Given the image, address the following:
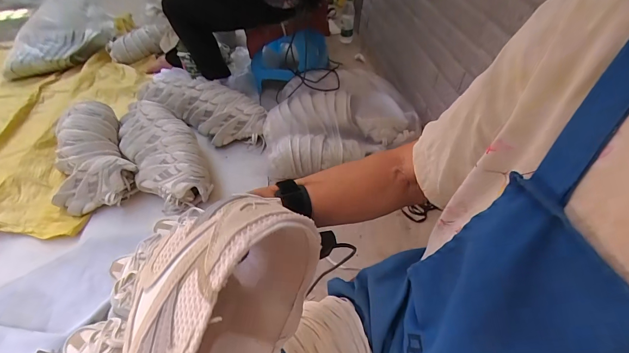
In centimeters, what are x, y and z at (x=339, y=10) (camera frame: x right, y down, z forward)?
(15.3, -101.2, 195.9)

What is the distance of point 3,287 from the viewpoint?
0.83 meters

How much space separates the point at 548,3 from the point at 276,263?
0.922 ft

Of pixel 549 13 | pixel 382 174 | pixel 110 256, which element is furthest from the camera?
pixel 110 256

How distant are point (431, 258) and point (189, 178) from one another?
779 mm

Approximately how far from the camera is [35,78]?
166.2 centimetres

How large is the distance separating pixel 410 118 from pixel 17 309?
1.22m

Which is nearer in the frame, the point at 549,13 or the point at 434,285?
the point at 549,13

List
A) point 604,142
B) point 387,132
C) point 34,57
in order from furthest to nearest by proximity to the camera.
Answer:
point 34,57 → point 387,132 → point 604,142

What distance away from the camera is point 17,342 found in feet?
2.33

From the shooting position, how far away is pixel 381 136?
109.5cm

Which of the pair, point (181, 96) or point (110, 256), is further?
point (181, 96)

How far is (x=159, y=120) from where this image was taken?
42.57 inches

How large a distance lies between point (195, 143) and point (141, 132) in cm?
22.3

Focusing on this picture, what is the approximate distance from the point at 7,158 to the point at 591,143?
163.0 cm

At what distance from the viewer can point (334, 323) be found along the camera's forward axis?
360 mm

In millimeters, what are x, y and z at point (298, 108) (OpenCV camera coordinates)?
(-53, -234, 1107)

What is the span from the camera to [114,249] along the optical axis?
0.91m

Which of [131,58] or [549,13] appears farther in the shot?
[131,58]

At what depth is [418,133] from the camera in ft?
3.71

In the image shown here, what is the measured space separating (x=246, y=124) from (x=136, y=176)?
0.39 meters

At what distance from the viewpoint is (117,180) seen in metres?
0.95

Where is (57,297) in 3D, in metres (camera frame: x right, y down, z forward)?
(-0.632, 0.300, 0.795)
